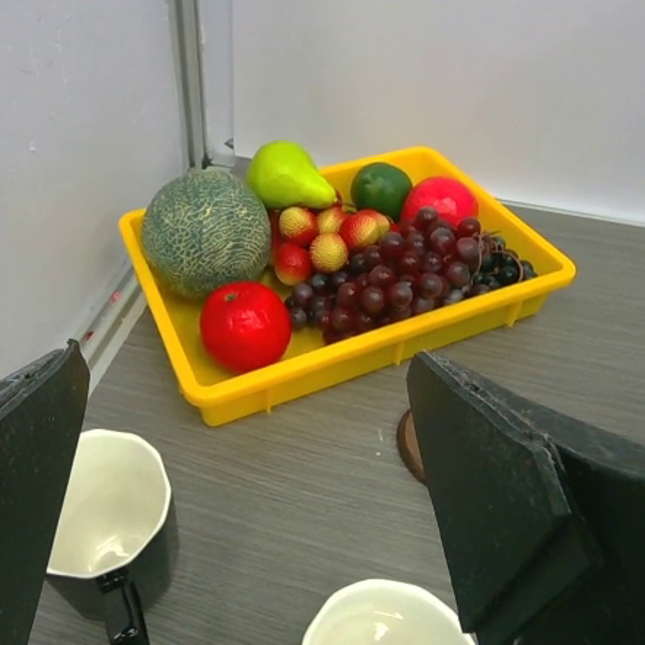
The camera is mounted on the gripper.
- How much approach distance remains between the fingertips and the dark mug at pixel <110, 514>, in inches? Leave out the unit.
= 1.7
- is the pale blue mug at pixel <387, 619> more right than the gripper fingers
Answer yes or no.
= yes
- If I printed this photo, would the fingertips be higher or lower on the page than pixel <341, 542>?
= higher
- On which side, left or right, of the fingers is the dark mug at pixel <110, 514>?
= left
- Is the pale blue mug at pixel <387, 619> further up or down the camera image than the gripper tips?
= down
